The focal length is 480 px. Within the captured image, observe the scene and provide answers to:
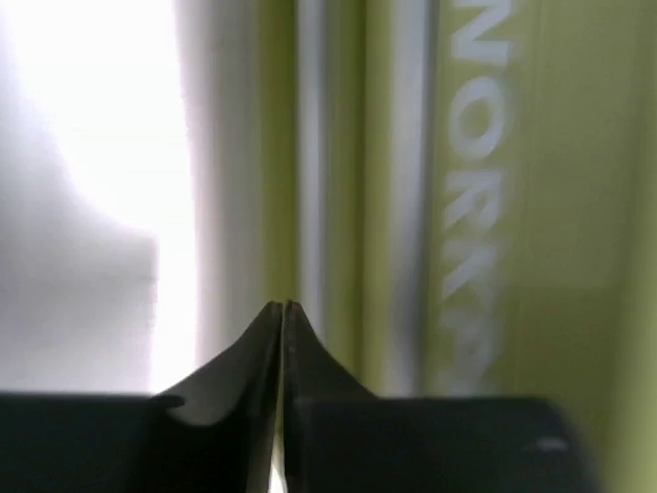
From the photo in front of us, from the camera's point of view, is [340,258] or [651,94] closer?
[651,94]

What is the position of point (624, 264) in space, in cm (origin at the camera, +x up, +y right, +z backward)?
(-0.3, 5.0, -8.4)

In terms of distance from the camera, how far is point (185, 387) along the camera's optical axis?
0.269 feet

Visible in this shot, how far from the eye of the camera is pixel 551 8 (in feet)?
0.296

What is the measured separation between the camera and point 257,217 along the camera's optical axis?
255 millimetres

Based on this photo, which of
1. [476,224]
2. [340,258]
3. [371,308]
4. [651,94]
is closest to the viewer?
[651,94]

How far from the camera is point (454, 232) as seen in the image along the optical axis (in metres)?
0.117

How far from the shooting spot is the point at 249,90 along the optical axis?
243mm

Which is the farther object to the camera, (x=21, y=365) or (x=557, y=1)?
(x=21, y=365)

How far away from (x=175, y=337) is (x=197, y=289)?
0.027 meters

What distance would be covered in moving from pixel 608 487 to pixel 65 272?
218 mm

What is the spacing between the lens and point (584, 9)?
0.085 m

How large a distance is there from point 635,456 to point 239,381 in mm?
72

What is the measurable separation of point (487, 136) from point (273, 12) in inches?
6.01

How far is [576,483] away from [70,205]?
0.228 meters

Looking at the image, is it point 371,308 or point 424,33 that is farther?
point 371,308

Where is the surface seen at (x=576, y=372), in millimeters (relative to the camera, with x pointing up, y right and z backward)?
(-24, 47, -93)

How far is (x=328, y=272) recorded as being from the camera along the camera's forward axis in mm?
186

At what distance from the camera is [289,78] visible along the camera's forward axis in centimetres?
22.2

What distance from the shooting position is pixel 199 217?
9.51 inches

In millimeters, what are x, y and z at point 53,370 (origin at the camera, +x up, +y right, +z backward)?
(-59, -131, -220)

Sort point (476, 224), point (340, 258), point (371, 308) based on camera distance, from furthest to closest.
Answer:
point (340, 258) > point (371, 308) > point (476, 224)

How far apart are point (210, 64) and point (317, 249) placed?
0.368ft
